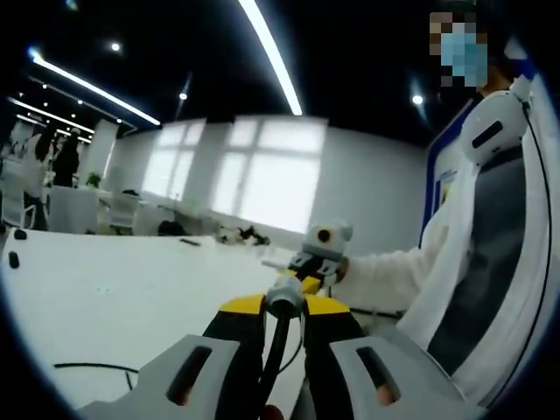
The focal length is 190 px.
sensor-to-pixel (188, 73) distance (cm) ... 210
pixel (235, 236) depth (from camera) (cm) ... 170
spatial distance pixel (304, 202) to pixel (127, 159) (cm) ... 481
